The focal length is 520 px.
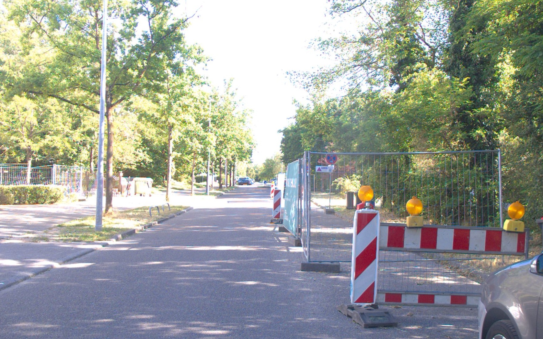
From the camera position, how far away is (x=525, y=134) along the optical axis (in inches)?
421

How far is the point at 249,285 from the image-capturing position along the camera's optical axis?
7.63 meters

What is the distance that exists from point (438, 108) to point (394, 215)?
749 centimetres

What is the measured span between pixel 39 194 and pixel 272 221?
13496 millimetres

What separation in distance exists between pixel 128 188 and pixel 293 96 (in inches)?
722

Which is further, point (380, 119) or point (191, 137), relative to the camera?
point (191, 137)

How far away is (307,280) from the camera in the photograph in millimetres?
8070

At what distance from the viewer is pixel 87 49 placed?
16.9 m

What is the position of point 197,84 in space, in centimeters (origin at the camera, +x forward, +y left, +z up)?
(3238, 455, 500)

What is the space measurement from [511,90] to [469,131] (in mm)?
4536

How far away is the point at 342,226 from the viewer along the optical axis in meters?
18.0

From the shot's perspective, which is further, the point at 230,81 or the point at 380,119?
the point at 230,81

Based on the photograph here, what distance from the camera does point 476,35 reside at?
720 cm

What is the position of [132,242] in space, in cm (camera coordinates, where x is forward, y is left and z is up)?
(1331, 354, -178)

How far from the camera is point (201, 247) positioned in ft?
39.7

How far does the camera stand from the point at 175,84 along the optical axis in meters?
31.7

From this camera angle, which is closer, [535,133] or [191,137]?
[535,133]

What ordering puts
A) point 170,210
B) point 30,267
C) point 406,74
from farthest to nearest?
point 170,210 > point 406,74 > point 30,267

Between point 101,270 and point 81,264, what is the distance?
1.04 metres

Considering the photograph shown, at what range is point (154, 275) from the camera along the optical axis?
8657mm

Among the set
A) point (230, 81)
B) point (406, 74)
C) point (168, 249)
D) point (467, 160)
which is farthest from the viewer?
point (230, 81)

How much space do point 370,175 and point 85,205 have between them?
48.4 ft

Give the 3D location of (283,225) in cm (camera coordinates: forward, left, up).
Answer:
(1600, -38, -164)
